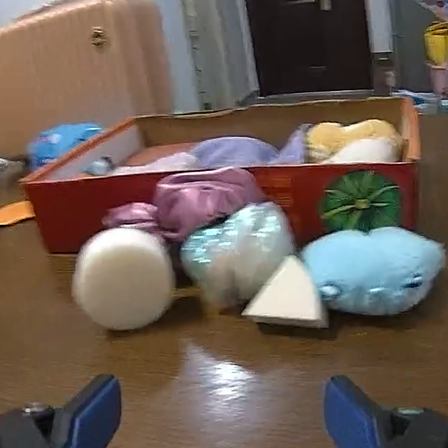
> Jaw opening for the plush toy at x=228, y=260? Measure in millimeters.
47 millimeters
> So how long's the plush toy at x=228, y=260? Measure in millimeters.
66 millimeters
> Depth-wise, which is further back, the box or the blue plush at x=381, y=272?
the box
